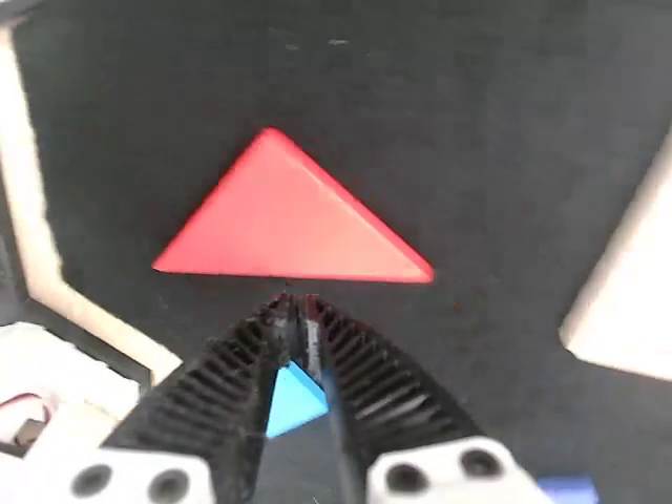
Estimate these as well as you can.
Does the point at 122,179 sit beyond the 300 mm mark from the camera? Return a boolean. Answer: False
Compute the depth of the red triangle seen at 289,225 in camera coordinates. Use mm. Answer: It's about 158 mm away.
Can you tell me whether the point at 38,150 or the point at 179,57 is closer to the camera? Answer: The point at 179,57 is the nearer one.
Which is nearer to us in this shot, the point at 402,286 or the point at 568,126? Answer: The point at 568,126, I think.
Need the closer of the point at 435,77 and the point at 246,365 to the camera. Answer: The point at 246,365, it seems.
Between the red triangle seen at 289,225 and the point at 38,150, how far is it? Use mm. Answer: I'd say 89 mm.
